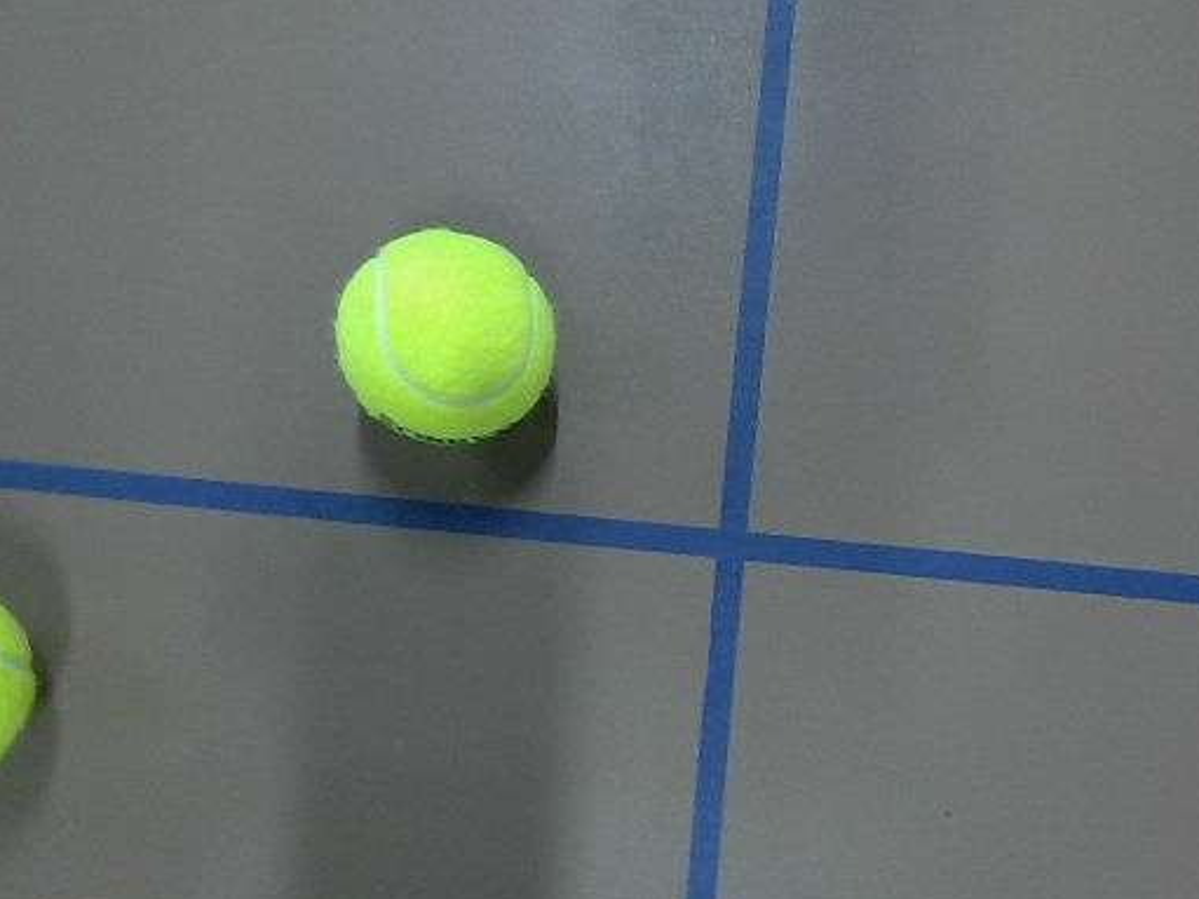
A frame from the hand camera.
The z-distance from the camera to the ball @ (x=444, y=327) is 32 centimetres.
The ball @ (x=444, y=327) measures 7 centimetres across.
